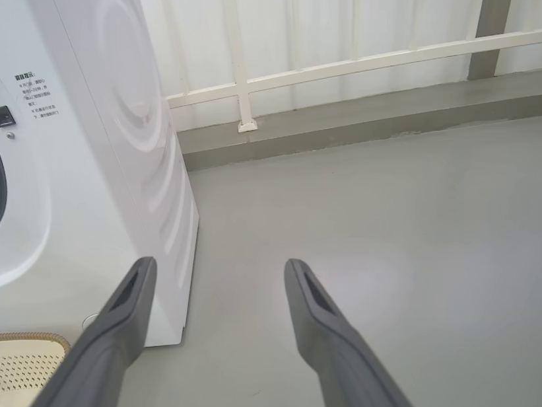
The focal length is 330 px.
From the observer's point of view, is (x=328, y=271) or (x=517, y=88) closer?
(x=328, y=271)

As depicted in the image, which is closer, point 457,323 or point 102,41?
point 102,41

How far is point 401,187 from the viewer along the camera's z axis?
2.924 ft

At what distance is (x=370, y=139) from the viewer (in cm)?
113.0

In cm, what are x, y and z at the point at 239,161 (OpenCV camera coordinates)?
(-10.9, -14.7, 112.4)

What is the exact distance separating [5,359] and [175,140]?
534 millimetres

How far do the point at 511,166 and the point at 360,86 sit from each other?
554mm

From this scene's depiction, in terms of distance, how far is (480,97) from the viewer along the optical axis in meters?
1.133

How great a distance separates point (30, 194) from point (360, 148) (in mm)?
956

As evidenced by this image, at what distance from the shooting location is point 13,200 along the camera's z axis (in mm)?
362

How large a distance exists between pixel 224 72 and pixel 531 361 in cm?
101.3

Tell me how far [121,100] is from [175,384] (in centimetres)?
44.8

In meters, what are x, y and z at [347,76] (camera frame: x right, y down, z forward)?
(0.268, -0.457, 1.231)

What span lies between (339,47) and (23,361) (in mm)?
1199

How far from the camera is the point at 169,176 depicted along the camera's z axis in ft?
2.022

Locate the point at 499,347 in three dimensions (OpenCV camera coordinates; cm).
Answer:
(32.8, 21.0, 51.4)

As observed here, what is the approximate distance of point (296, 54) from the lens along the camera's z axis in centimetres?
108.3

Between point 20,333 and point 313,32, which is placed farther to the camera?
point 313,32

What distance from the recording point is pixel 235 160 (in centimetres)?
112.2

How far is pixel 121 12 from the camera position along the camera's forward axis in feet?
1.483

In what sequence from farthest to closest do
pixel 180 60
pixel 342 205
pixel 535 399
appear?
pixel 180 60
pixel 342 205
pixel 535 399

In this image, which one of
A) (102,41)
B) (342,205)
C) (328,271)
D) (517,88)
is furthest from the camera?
(517,88)

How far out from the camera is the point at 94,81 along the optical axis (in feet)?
1.141
